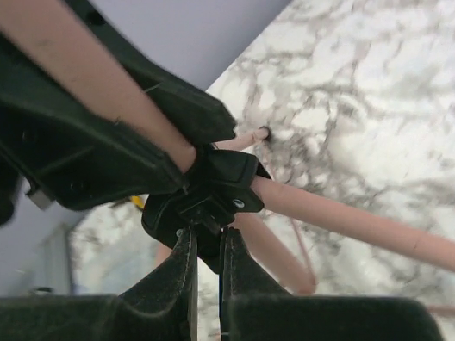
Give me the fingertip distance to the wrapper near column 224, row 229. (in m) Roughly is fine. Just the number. can't see any wrapper
Give a pixel on the black leg hub, and its distance along the optical axis in m. column 211, row 198, 0.14m
